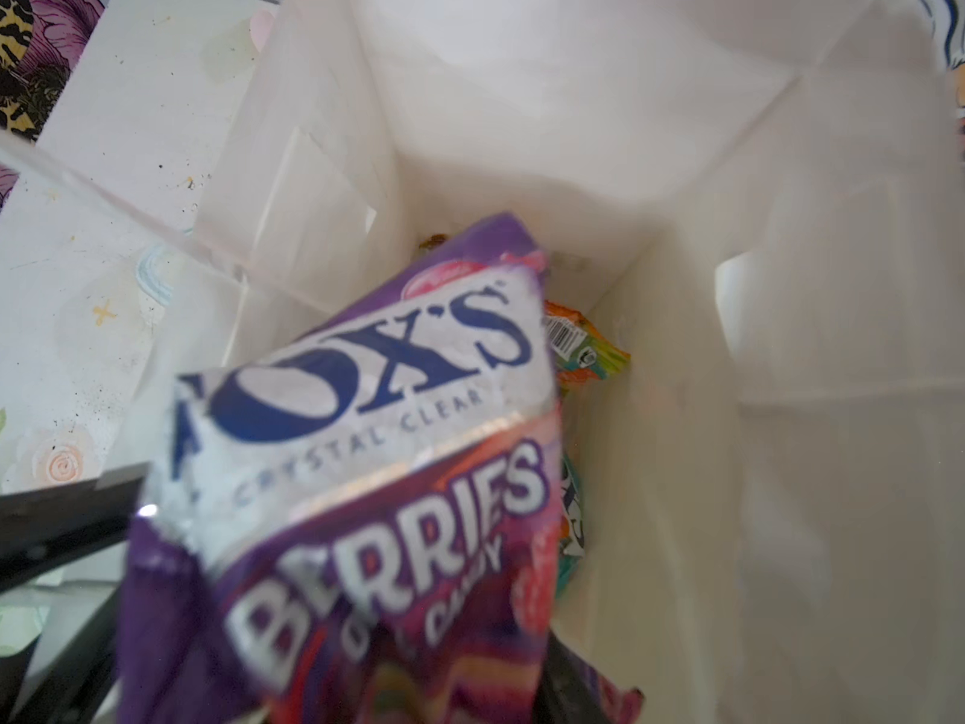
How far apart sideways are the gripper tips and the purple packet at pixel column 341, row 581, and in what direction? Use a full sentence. The TCP must translate sideways to align with the purple packet at pixel column 341, row 581, by 1.1 centimetres left.
